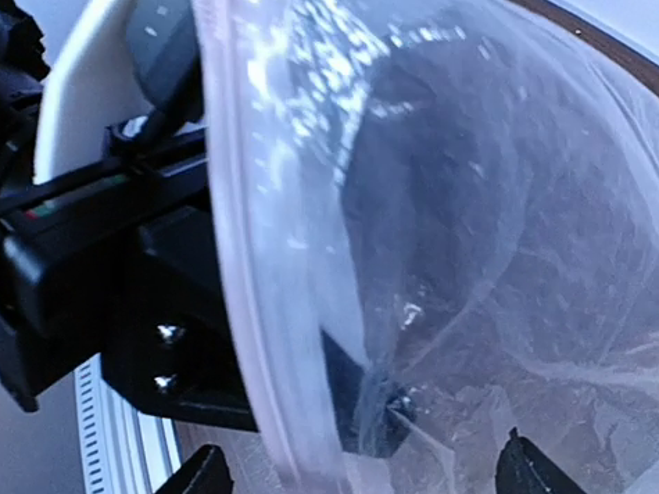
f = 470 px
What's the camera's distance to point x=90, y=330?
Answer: approx. 10.6 cm
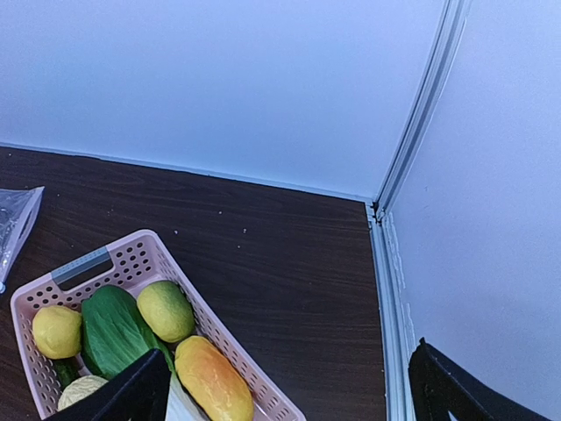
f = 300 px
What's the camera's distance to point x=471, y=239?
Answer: approx. 31.0 cm
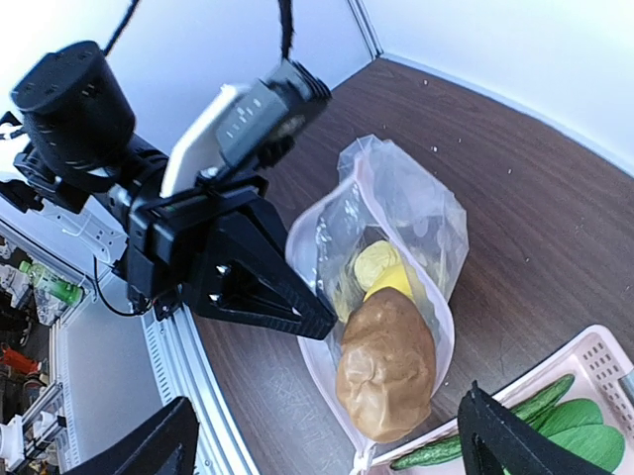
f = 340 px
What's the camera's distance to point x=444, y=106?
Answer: approx. 59.6 cm
